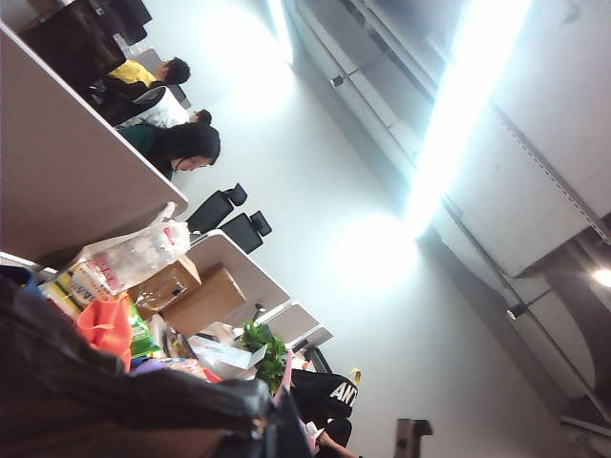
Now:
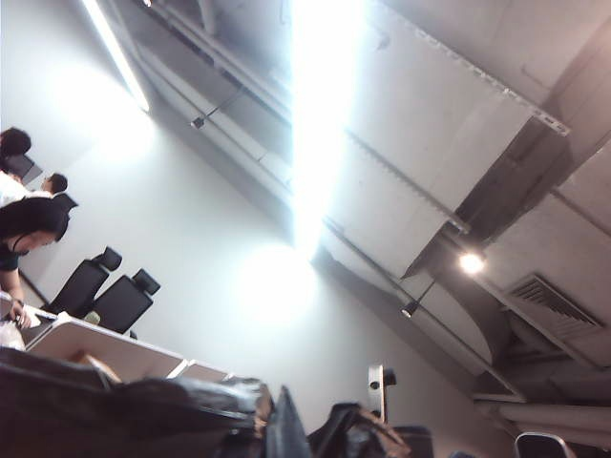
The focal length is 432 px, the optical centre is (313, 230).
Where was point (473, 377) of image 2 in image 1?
[566, 398]
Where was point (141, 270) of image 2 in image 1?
[259, 212]
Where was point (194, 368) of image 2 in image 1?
[295, 308]
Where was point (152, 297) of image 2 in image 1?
[262, 238]
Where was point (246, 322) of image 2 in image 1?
[342, 283]
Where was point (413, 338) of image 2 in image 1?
[510, 342]
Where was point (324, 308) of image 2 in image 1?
[421, 289]
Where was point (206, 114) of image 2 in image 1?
[347, 73]
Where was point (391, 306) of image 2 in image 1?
[493, 304]
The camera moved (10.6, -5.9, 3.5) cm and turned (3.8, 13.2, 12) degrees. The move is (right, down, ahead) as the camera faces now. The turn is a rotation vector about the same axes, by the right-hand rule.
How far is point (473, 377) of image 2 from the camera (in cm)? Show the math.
Match in image 1: (566, 398)
Lens distortion: small
With the camera's turn undone = (566, 398) rotated by (-3.8, -13.2, -12) degrees = (479, 369)
Shift in y = 369 - 377 = -8 px, too small to triangulate
Depth by eye ≈ 511.2 cm
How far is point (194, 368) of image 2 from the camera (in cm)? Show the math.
Match in image 1: (295, 308)
Lens distortion: small
With the camera's turn undone = (295, 308) rotated by (-3.8, -13.2, -12) degrees = (213, 354)
Shift in x = 213 - 194 = 19 px
Pixels from centre = 213 - 313 = -100 px
Depth = (focal length * move right - pixels from centre * move ahead) / shift = (432 * 10.6 - (-100) * 3.5) / 19 = (4579.2 - (-350)) / 19 = 4929.2 / 19 = 259.4 cm
